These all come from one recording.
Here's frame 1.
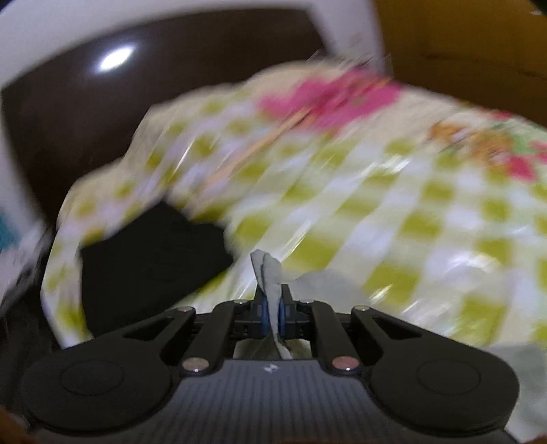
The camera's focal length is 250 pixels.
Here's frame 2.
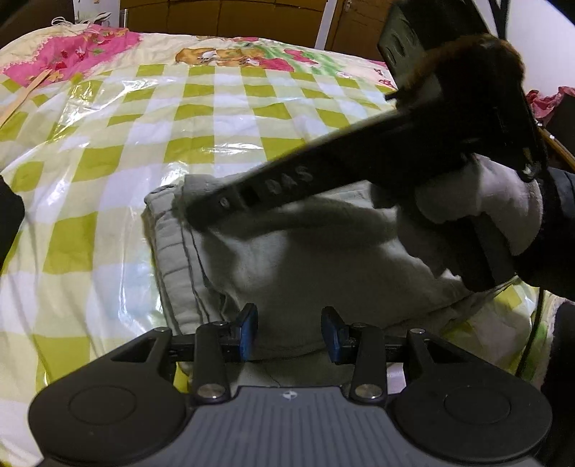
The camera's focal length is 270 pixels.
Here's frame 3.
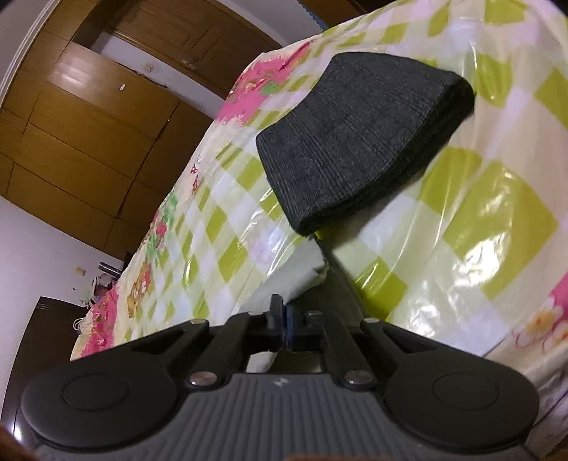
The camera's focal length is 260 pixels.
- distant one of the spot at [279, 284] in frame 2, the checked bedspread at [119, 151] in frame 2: checked bedspread at [119, 151] in frame 2
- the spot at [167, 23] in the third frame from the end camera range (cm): 66.7
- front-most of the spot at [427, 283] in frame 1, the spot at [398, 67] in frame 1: spot at [427, 283] in frame 1
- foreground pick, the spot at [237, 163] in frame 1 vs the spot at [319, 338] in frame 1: spot at [319, 338] in frame 1
